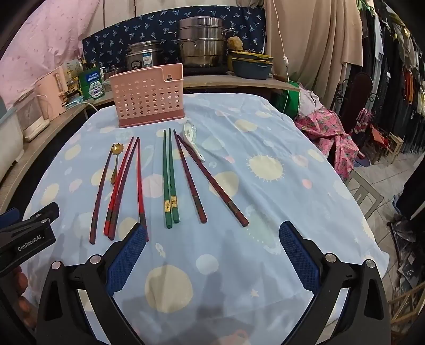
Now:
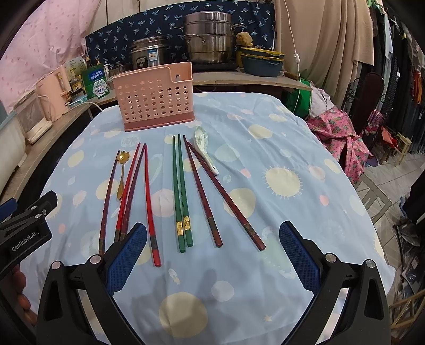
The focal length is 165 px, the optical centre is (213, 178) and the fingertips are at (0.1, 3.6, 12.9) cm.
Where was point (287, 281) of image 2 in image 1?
[273, 256]
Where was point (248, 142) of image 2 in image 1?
[233, 134]
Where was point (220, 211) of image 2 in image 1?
[205, 191]
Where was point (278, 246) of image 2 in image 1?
[262, 224]
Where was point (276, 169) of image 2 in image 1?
[260, 157]
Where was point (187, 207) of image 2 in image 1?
[174, 188]
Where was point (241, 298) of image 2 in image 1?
[226, 271]
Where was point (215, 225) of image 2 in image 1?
[200, 203]
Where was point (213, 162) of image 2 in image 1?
[200, 151]
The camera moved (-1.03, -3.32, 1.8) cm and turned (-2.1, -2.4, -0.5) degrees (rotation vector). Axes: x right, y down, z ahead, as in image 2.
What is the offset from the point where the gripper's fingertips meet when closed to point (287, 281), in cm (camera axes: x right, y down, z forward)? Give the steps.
In image 1: (273, 256)
Lens distortion: too large to triangulate
Depth ≈ 14.6 cm
Right of the camera ≈ 8.4 cm
Down from the camera ≈ 11.6 cm
From the fingertips = (right, down, depth) − fingertips = (8.4, 11.6, 14.6) − (0.1, 3.6, 12.9) = (8.3, 8.0, 1.7) cm
Between the fingers? no
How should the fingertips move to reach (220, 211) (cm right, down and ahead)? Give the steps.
In image 1: (205, 191)
Lens distortion: small
Without the rotation = (205, 191) rotated by (2.1, 2.4, 0.5) degrees = (212, 185)
Shift in y = 185 − 211 = -26 px
Pixels from centre = 185 − 178 = 7 px
Depth = (focal length × move down − pixels from centre × move ahead) ÷ shift = (165 × (-3.32) − 7 × 1.8) ÷ (-26) = (-547.8 − 12.6) ÷ (-26) = -560.4 ÷ (-26) = 21.6 cm
Right of the camera = (x − centre x) × depth ÷ focal length = (220 − 213) × 21.6 ÷ 165 = 0.9 cm
Down from the camera = (y − centre y) × depth ÷ focal length = (211 − 178) × 21.6 ÷ 165 = 4.3 cm
From the fingertips = (right, down, depth) − fingertips = (0.9, 4.3, 21.6) − (0.1, 3.6, 12.9) = (0.8, 0.7, 8.7) cm
Between the fingers? no
